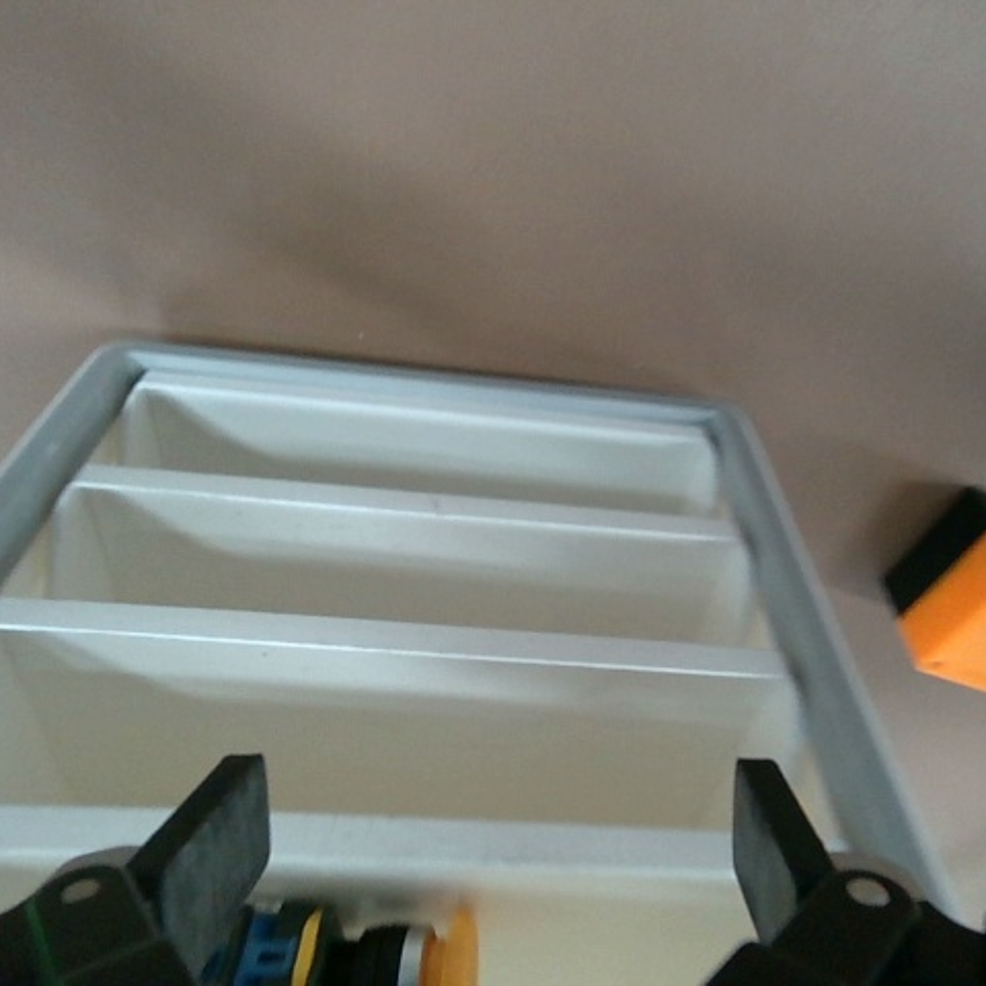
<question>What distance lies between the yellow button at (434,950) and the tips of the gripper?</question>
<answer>~7.4 cm.</answer>
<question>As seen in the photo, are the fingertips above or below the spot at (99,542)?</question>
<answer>Below.</answer>
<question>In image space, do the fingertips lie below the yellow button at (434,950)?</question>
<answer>No.</answer>
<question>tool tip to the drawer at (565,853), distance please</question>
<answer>~4.8 cm.</answer>
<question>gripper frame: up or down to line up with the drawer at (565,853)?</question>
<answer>Down.</answer>
